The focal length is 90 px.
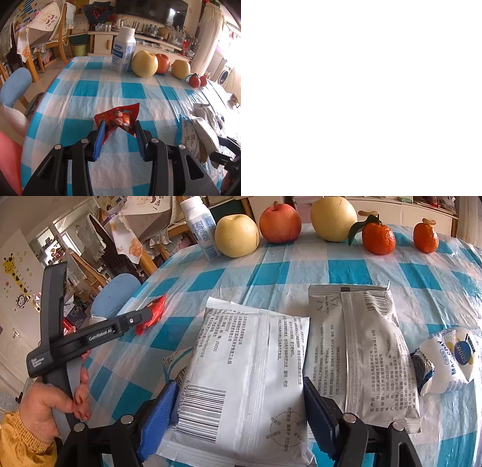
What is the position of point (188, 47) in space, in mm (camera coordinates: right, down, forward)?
(1187, -911, 1114)

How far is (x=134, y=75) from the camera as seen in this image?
0.269 meters

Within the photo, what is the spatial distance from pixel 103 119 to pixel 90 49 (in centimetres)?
130.3

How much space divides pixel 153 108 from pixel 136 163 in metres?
0.120

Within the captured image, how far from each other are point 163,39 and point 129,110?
5.256 feet

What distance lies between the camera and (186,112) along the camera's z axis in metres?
0.197

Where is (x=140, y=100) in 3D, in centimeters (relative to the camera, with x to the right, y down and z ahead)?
(4.2, 0.1, 20.3)

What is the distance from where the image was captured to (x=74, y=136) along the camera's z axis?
12.7 cm

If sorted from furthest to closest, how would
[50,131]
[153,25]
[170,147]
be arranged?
[153,25], [50,131], [170,147]

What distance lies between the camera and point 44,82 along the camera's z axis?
84.4 cm

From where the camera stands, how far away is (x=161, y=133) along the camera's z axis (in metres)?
0.152

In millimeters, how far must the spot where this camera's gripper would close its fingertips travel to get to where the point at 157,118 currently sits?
86

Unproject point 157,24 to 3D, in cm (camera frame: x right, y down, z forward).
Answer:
(61.4, -126.0, 107.2)

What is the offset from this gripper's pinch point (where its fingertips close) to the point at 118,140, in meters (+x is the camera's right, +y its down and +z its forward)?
(-0.005, 0.030, 0.005)

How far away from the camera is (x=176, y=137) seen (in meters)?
0.147

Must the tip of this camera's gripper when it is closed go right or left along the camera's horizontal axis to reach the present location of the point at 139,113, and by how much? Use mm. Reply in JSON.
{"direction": "right", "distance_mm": 37}

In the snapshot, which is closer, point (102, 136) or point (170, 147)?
point (170, 147)

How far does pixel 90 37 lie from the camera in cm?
99.8

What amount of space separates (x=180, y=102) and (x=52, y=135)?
305mm

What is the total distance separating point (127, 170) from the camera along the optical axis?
105 mm

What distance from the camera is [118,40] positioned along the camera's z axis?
0.202 meters

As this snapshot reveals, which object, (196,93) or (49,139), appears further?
(196,93)

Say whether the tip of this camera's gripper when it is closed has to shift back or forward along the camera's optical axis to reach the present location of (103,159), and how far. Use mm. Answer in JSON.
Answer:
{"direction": "back", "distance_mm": 18}

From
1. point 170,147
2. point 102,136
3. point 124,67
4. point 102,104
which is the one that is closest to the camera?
point 170,147

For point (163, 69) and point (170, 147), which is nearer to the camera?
point (170, 147)

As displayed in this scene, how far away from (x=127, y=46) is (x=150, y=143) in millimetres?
215

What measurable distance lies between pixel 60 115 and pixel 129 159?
14.3 centimetres
